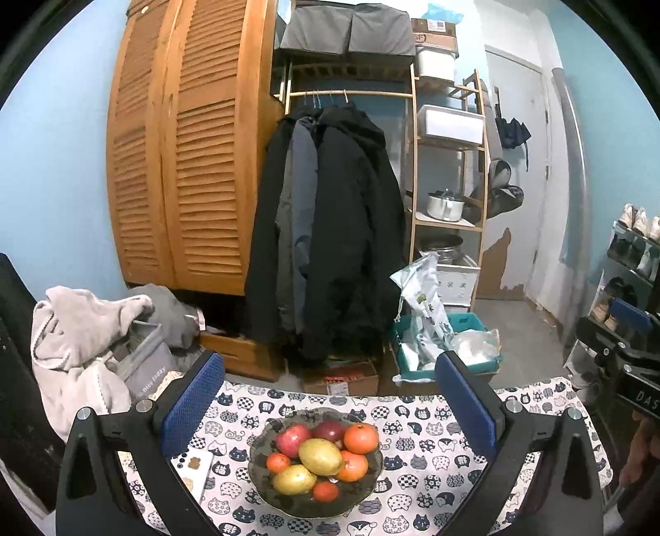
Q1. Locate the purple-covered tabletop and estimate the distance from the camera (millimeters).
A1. not visible

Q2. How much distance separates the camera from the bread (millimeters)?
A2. bread not visible

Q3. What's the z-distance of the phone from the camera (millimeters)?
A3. 332

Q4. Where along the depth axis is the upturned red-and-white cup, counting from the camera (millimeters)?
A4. not in view

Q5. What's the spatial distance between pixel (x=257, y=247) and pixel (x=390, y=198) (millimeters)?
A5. 496

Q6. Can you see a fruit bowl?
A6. yes

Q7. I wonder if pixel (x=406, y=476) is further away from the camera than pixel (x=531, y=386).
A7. no

